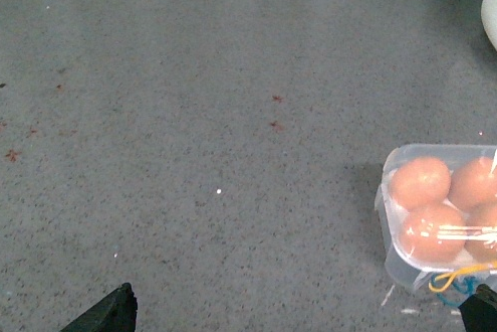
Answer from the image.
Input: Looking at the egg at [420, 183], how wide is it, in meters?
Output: 0.046 meters
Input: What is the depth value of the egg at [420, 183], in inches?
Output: 11.3 inches
